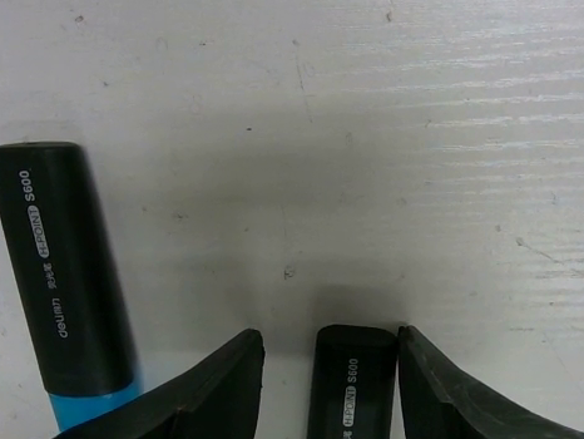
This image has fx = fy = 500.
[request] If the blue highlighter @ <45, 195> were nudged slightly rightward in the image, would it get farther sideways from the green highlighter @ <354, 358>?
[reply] no
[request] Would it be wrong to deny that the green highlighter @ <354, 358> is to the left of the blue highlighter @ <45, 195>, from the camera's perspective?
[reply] no
